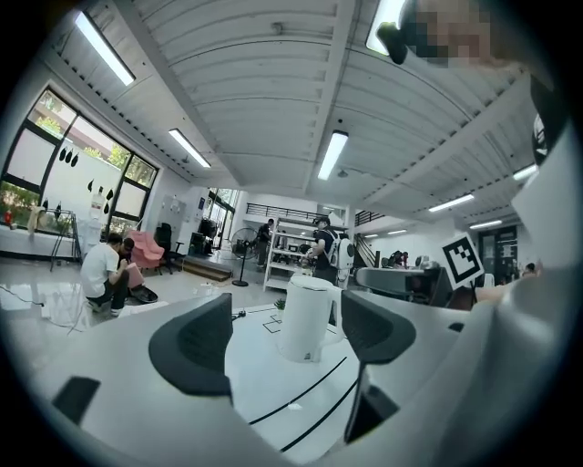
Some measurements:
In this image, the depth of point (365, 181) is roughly 286cm.
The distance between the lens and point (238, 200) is 500cm.
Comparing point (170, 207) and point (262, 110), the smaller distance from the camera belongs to point (262, 110).
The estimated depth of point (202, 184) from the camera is 390cm.
